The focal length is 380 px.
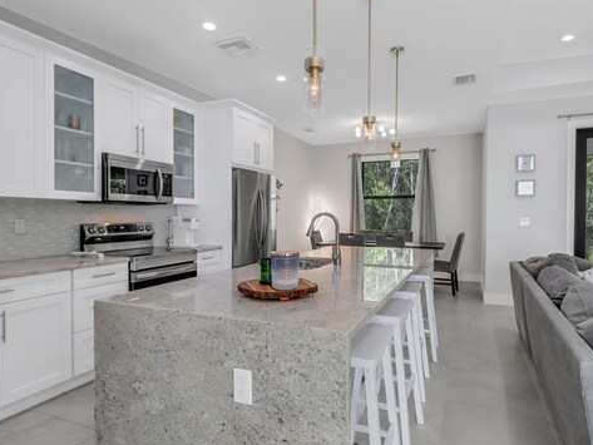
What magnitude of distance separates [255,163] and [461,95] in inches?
109

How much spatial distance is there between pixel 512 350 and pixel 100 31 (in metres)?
4.55

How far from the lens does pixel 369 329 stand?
70.8 inches

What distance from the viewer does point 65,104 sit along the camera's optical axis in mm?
3042

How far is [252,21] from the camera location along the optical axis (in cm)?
307

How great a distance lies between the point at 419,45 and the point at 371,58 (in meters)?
0.45

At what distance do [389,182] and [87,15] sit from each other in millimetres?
5968

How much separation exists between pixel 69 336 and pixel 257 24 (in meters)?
2.74

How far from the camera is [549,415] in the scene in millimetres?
2316

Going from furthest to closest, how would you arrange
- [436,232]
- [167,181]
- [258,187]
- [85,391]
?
[436,232] → [258,187] → [167,181] → [85,391]

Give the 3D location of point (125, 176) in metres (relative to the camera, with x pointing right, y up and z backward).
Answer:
(-1.50, 0.41, -3.42)

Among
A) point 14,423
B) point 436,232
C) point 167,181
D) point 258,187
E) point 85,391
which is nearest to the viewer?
point 14,423

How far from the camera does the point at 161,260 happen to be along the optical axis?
3.44 meters

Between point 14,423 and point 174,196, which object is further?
point 174,196

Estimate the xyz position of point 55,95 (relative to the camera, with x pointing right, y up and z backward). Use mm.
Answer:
(-1809, 949, -2952)

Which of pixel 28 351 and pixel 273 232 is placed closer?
pixel 28 351

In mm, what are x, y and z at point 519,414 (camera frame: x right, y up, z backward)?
(1426, -1226, -2352)

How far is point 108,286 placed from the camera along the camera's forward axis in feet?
9.79

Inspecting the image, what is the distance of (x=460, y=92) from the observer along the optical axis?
15.5 feet

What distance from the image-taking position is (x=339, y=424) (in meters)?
1.13

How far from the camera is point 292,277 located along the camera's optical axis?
1564 mm

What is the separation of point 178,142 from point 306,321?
3497 mm

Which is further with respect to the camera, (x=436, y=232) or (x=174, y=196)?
(x=436, y=232)
